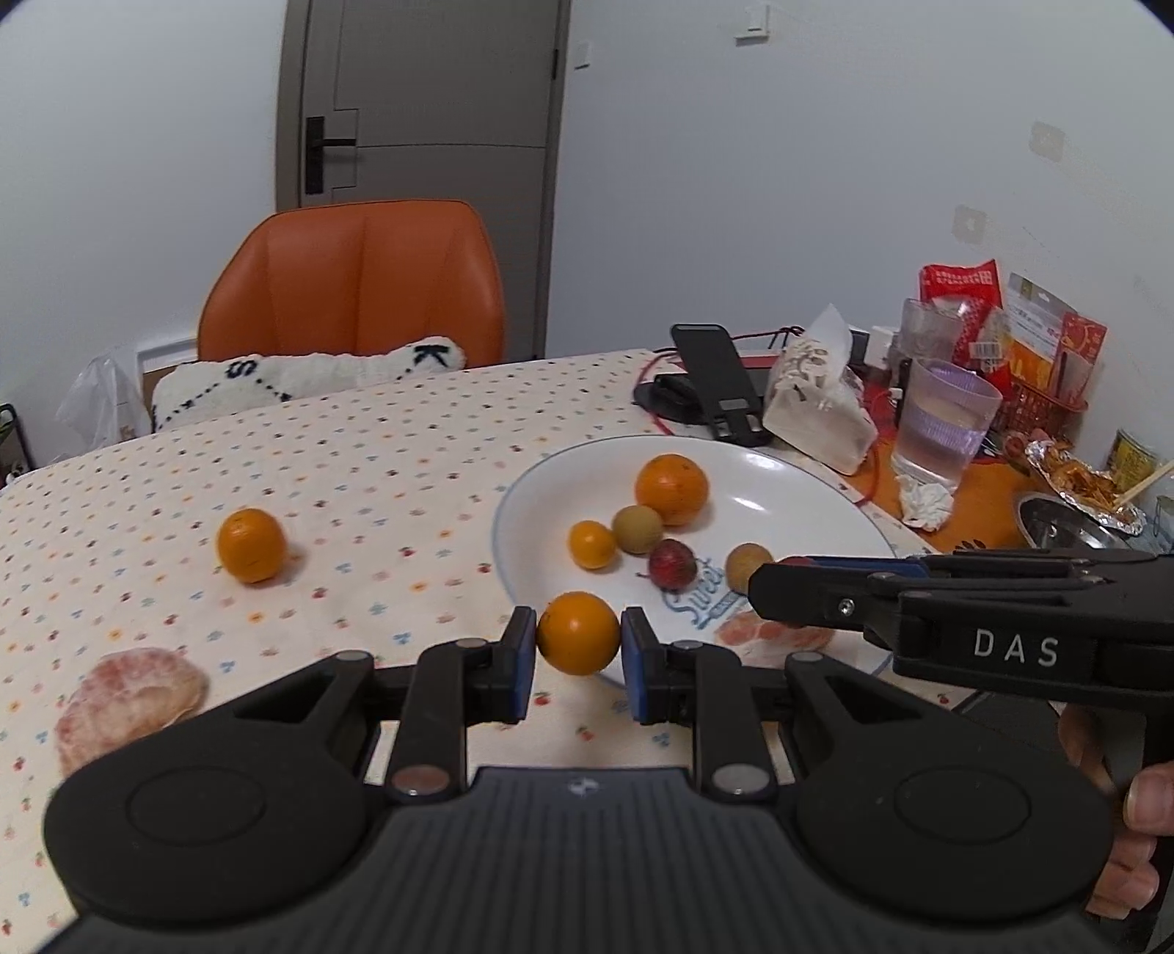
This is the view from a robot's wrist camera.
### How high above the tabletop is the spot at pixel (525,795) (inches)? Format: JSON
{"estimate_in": 5.1}

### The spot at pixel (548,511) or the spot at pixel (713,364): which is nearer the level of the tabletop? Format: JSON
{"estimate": "spot at pixel (548,511)"}

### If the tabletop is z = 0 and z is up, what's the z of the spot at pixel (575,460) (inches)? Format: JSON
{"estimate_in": 1.4}

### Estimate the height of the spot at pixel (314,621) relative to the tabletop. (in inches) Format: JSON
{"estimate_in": 0.0}

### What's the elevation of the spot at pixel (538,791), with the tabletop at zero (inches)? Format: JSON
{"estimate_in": 5.1}

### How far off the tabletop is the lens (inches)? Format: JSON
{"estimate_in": 7.5}

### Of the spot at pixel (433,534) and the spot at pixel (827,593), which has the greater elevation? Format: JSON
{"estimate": "spot at pixel (827,593)"}

